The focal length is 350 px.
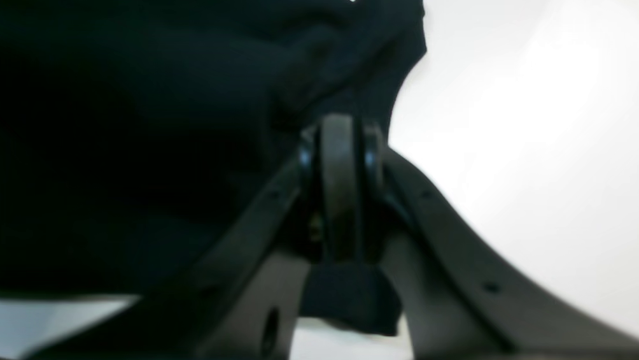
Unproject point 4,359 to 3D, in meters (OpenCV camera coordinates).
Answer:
(-0.140, 0.080, 0.170)

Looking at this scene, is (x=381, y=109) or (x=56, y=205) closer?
(x=56, y=205)

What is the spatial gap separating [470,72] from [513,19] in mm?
68

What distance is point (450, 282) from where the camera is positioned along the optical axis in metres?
0.059

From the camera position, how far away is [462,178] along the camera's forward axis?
0.241 meters

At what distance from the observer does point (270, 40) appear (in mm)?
205

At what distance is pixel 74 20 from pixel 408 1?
0.628 feet

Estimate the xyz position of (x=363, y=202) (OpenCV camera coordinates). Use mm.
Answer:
(13, 6, 96)

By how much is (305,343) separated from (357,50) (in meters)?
0.178

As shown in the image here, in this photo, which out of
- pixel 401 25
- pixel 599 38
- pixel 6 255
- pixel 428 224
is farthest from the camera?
pixel 599 38

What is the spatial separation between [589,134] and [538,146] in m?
0.062

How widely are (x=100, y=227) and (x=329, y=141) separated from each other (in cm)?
14.1

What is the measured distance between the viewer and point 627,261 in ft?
0.929

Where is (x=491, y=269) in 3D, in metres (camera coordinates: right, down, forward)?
(0.031, 0.016, 0.060)

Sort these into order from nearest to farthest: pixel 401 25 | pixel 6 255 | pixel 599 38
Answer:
pixel 6 255 < pixel 401 25 < pixel 599 38

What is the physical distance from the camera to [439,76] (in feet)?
0.790

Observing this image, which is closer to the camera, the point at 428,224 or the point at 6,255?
the point at 428,224

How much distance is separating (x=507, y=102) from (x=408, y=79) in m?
0.088

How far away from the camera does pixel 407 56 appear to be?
0.229 meters

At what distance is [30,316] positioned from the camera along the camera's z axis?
17.4cm

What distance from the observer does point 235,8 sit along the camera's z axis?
0.203 meters

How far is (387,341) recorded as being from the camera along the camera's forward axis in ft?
0.722
